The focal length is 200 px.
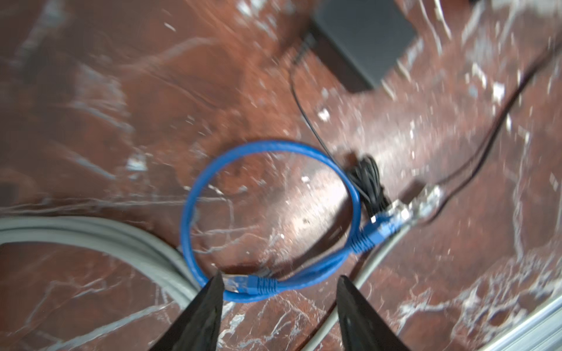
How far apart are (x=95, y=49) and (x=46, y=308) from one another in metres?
0.170

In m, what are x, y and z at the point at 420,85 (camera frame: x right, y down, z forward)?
(0.095, -0.056, 0.133)

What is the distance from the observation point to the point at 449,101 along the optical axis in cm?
13.8

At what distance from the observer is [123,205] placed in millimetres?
130

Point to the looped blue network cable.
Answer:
(186, 218)

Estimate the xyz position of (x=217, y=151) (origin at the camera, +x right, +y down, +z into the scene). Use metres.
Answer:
(-0.041, -0.014, 0.128)

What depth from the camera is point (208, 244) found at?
0.143 metres

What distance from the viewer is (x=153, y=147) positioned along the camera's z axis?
0.404 feet

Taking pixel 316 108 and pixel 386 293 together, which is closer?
pixel 316 108

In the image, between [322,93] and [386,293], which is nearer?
[322,93]

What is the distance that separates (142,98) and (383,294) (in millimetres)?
231

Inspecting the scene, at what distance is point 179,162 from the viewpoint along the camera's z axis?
0.417 feet

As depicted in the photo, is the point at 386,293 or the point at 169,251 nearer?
the point at 169,251

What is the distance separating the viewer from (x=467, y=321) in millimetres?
195

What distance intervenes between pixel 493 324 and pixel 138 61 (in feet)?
1.217

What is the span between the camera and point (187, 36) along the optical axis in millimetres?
111

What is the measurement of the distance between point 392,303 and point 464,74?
0.180 m

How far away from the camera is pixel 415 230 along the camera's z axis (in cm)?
16.2

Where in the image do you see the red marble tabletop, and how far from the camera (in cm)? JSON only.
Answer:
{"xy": [121, 106], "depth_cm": 11.6}
